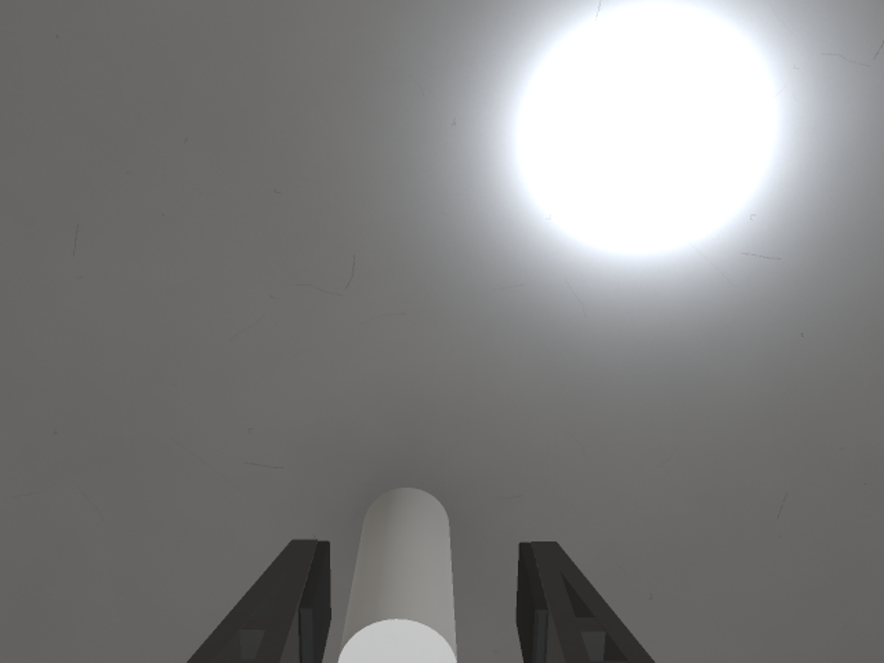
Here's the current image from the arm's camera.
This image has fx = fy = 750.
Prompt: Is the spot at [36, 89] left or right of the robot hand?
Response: left

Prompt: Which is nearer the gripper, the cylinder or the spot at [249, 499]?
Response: the cylinder

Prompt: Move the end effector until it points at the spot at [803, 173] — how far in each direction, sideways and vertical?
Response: right by 10.6cm, then up by 6.4cm

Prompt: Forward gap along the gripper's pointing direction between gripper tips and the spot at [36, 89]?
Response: roughly 10.2cm

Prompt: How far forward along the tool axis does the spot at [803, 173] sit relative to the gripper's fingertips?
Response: roughly 10.2cm

